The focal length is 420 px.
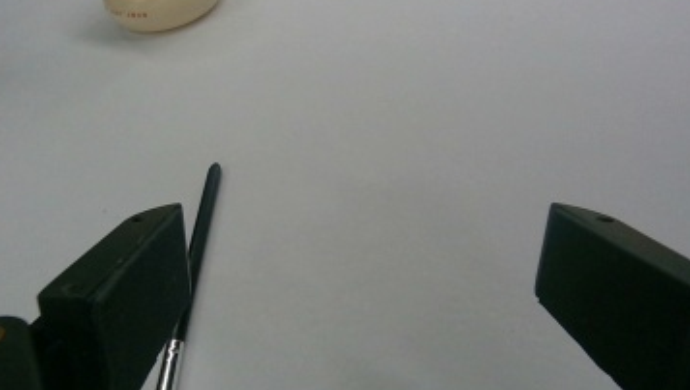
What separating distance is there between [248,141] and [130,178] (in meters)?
0.072

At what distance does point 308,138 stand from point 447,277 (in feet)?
0.378

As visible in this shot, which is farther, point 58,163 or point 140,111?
point 140,111

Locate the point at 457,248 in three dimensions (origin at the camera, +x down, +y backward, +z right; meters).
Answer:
(0.024, -0.191, 0.050)

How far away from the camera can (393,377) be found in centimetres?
15.7

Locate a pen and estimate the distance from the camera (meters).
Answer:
(203, 222), 0.209 meters

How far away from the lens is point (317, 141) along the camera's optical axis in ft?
0.801

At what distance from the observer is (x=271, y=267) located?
0.193 m

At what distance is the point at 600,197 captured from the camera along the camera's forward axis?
20.2 cm

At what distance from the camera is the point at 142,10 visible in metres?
0.328

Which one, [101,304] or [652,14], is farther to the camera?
[652,14]

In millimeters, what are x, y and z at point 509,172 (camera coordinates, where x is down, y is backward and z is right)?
(-11, -217, 82)

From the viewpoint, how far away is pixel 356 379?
0.518 ft

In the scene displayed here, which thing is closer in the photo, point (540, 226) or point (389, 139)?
point (540, 226)

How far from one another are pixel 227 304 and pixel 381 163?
0.354 ft

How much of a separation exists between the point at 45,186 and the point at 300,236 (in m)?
0.164

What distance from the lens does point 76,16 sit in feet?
1.279

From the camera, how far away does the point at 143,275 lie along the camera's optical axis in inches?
2.89
